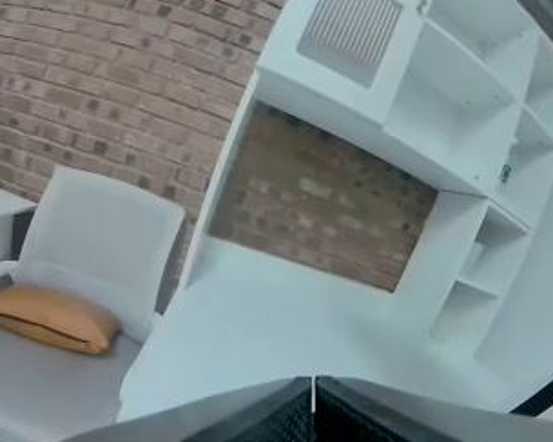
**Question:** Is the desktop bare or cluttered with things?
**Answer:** The desktop is bare.

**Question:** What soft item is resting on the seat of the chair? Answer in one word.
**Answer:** Pillow

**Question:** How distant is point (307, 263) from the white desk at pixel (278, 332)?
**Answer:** Approx. 40.8 centimeters.

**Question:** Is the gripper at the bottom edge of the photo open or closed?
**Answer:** The gripper is closed.

